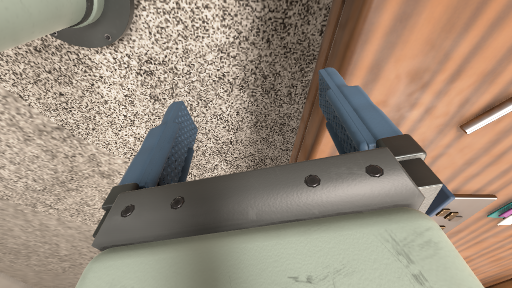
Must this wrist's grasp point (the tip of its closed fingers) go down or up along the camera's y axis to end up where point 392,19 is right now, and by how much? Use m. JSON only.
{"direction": "up", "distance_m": 0.099}

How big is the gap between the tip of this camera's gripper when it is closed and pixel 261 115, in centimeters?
110.0

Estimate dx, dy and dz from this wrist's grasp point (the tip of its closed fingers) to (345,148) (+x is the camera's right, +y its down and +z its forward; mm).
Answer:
(49, 33, -43)

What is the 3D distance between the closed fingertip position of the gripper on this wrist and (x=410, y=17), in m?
0.200

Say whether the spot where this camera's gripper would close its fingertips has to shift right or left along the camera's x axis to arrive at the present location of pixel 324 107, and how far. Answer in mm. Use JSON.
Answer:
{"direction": "right", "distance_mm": 48}

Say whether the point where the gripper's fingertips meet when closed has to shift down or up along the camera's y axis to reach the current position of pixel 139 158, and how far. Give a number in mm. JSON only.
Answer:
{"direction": "down", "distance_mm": 38}

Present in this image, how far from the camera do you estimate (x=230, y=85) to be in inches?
43.52

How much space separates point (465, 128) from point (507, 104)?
0.050m

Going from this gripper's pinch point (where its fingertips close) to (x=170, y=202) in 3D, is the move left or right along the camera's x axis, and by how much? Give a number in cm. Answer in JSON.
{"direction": "left", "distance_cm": 2.5}

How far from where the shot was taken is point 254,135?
1.342 meters

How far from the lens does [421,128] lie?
0.312 meters

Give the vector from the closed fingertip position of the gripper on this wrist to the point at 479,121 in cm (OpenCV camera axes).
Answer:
(32.0, -0.2, 14.2)

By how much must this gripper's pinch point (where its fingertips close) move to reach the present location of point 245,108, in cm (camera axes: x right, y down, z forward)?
(-5.9, -17.7, 105.4)

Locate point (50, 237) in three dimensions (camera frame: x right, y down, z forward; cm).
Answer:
(-213.9, 97.3, 214.6)

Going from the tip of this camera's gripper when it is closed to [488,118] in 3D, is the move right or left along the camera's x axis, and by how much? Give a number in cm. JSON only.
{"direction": "right", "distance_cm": 32.7}

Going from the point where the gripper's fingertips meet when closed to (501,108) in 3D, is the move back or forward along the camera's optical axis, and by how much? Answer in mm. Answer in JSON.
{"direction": "forward", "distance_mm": 130}

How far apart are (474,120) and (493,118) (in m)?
0.018

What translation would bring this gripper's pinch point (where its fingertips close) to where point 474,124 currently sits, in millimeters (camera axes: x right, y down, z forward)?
(316, 2, 145)

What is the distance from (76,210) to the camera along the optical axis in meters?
1.835
